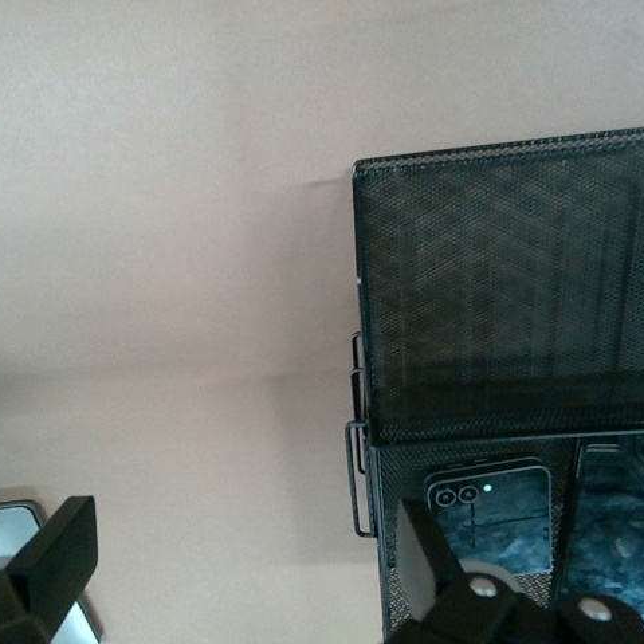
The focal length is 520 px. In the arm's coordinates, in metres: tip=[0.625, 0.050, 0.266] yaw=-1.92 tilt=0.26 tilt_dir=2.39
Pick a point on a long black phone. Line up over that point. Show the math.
Long black phone: pixel (632, 530)
Spot straight below the gripper: (303, 281)
Error right in the picture ≈ 0.206 m
Error up in the picture ≈ -0.112 m
Picture right, in the arm's axes = (cos(yaw), sin(yaw)) = (cos(-1.92), sin(-1.92)) = (-0.342, -0.940)
Picture up, in the arm's axes = (-sin(yaw), cos(yaw)) = (0.940, -0.342)
Move = error right × picture right + error up × picture up = 0.206 × (-0.342, -0.940) + (-0.112) × (0.940, -0.342) = (-0.176, -0.155) m
New position = tip + move = (0.625, 0.050) + (-0.176, -0.155) = (0.449, -0.105) m
Length of the move = √((-0.176)² + (-0.155)²) = 0.235 m
Already lined up (within 0.02 m)? 0.235 ≥ 0.02, so no
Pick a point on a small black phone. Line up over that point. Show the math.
Small black phone: pixel (491, 503)
Spot straight below the gripper: (303, 281)
Error right in the picture ≈ 0.120 m
Error up in the picture ≈ -0.095 m
Picture right, in the arm's axes = (cos(yaw), sin(yaw)) = (cos(-1.92), sin(-1.92)) = (-0.342, -0.940)
Picture up, in the arm's axes = (-sin(yaw), cos(yaw)) = (0.940, -0.342)
Move = error right × picture right + error up × picture up = 0.120 × (-0.342, -0.940) + (-0.095) × (0.940, -0.342) = (-0.130, -0.080) m
New position = tip + move = (0.625, 0.050) + (-0.130, -0.080) = (0.495, -0.030) m
Length of the move = √((-0.130)² + (-0.080)²) = 0.153 m
Already lined up (within 0.02 m)? 0.153 ≥ 0.02, so no
